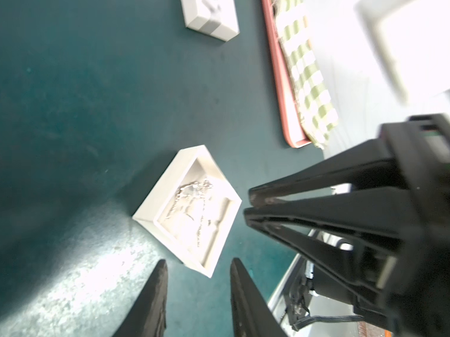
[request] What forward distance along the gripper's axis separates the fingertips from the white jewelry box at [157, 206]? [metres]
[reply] approx. 0.05 m
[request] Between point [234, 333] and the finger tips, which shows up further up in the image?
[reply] the finger tips
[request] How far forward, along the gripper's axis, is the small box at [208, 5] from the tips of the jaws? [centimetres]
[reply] approx. 19 cm
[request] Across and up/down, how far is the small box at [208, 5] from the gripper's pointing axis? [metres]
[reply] 0.01 m to the right, 0.13 m up
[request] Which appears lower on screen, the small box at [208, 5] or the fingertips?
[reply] the fingertips
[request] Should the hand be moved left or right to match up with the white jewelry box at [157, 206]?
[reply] left
